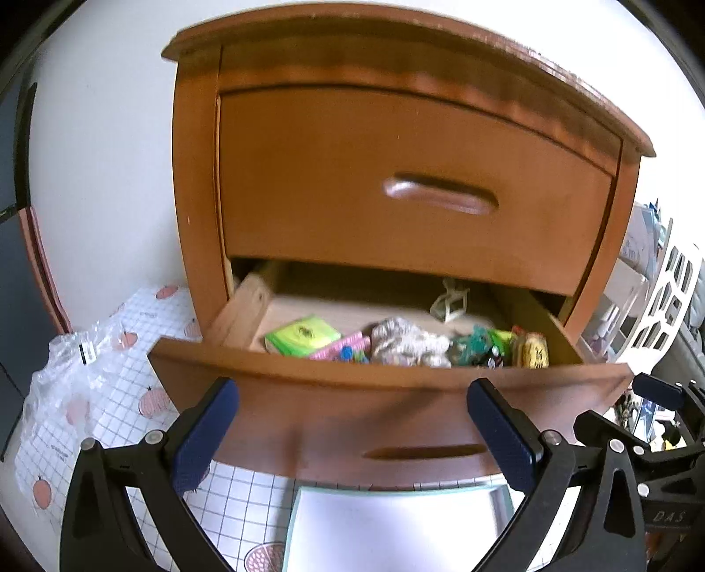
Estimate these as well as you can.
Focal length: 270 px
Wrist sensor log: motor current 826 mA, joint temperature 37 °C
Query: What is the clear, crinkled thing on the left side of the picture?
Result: a clear plastic bag
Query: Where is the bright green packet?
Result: The bright green packet is in the open lower drawer.
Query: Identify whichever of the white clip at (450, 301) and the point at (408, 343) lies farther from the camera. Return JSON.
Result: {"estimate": "white clip"}
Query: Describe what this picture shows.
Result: A robot's two dark gripper fingers reach towards a brown wooden drawer unit whose lower drawer is open with small colourful items inside, standing on a checked surface with a fruit print.
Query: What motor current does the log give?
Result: 826 mA
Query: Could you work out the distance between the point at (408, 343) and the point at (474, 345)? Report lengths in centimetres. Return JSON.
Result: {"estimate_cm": 8.5}
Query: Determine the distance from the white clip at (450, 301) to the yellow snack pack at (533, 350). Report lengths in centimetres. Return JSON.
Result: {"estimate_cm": 13.5}
